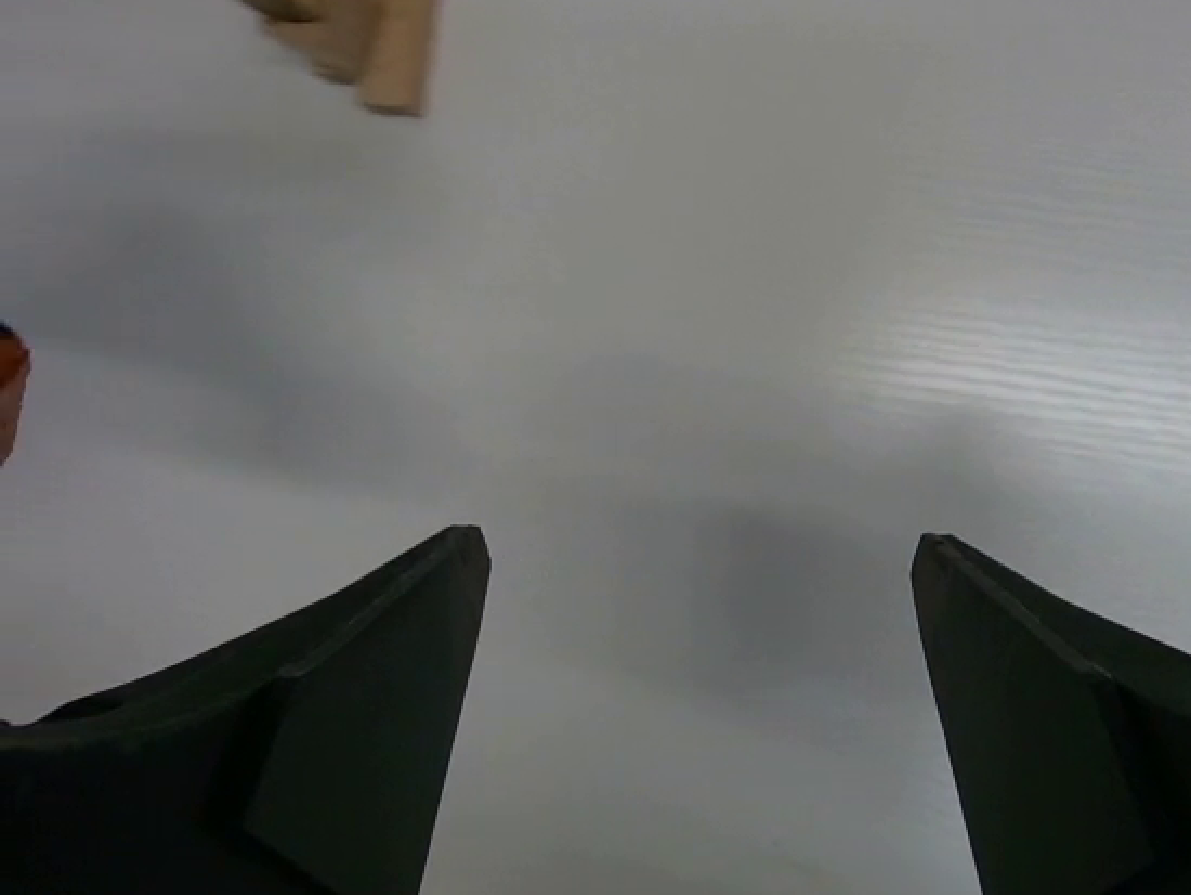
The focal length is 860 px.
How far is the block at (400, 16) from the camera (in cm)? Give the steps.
True span ≈ 2.1 cm
Edges: (382, 14), (435, 22)
Span in the image = √((435 - 382)² + (22 - 14)²) = 54 px
Distance from the camera = focal length × true span / span in the image = 860 × 2.1 / 54 = 33.4 cm
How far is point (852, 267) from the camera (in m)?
0.309
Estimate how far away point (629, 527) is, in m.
0.335
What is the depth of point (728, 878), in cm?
32.4
